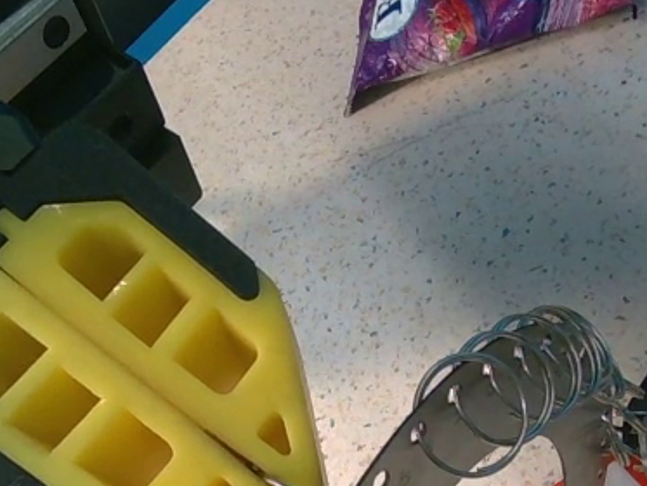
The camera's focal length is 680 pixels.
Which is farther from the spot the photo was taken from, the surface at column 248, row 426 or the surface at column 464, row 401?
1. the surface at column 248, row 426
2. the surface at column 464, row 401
2. the surface at column 464, row 401
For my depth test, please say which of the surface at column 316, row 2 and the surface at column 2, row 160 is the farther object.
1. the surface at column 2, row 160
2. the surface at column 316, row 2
2. the surface at column 316, row 2
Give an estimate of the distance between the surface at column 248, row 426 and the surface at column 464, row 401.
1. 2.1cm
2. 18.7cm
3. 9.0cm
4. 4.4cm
4. 4.4cm
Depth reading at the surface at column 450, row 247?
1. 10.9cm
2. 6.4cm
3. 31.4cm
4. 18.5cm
3. 31.4cm
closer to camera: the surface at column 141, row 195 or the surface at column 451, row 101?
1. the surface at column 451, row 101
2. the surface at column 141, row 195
2. the surface at column 141, row 195
